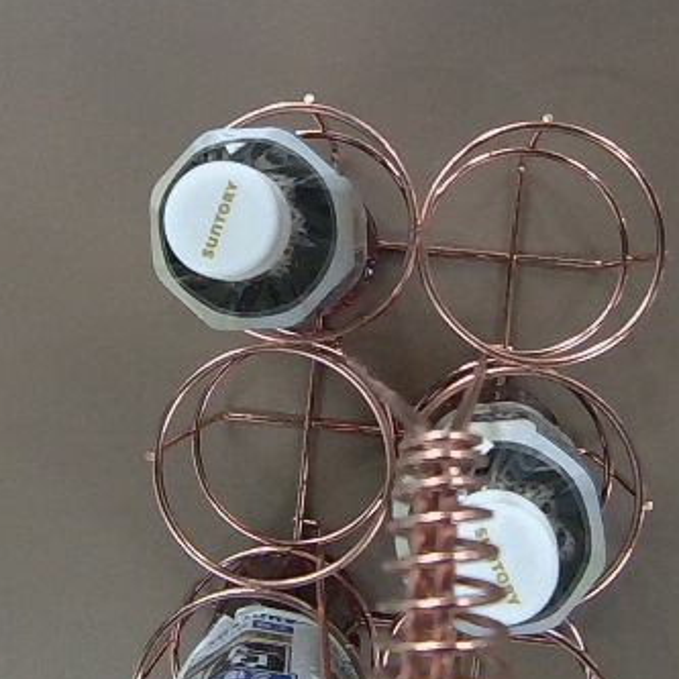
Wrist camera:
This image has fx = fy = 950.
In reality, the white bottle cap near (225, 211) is 3.1 cm wide.
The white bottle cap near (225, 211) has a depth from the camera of 23.6 cm.
